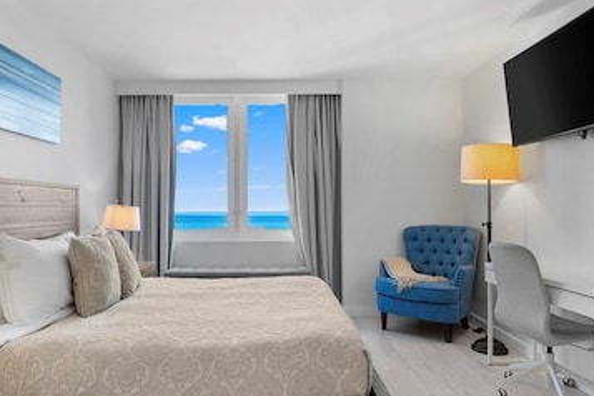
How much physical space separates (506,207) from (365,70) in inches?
72.6

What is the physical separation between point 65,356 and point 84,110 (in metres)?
2.93

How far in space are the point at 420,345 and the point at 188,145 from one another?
3209 millimetres

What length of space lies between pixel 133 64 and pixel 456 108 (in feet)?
11.1

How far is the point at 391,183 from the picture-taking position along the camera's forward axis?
5.51 meters

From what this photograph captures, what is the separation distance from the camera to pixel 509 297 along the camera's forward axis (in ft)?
10.8

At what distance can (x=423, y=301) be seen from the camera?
458 cm

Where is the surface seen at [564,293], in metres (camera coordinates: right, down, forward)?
(1.49, 0.54, 2.97)

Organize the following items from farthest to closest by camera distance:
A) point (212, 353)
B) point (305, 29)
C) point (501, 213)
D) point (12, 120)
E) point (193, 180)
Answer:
point (193, 180)
point (501, 213)
point (305, 29)
point (12, 120)
point (212, 353)

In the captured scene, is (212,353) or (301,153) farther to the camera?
(301,153)

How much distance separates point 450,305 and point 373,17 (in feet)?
8.21

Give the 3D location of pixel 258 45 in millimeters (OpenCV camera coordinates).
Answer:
(-335, -1262, 4181)

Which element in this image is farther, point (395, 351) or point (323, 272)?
point (323, 272)

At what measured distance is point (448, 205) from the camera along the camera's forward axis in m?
5.53

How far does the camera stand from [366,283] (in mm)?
5441

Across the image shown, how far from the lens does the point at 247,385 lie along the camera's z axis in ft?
6.54

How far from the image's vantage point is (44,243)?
2617 mm

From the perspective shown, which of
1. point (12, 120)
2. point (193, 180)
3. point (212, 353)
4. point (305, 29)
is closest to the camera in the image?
point (212, 353)

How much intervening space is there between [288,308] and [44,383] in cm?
129

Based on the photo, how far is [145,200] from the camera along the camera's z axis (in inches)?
206

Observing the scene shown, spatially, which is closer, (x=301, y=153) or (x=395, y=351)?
(x=395, y=351)

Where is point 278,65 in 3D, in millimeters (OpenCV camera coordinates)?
(-194, -1255, 4804)

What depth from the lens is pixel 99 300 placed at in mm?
2520
